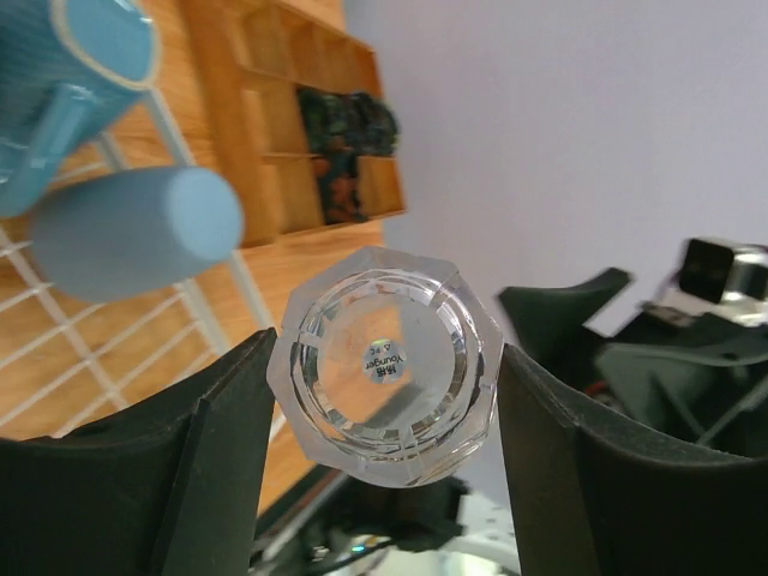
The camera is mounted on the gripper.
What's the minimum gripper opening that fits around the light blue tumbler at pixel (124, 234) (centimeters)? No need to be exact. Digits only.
7
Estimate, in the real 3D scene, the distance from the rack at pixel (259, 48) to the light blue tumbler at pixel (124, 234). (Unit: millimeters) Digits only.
371
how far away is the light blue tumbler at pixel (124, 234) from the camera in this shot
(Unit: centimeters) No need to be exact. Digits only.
24
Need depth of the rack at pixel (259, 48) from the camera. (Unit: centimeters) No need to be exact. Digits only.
52
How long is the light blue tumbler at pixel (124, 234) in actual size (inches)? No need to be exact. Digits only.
5
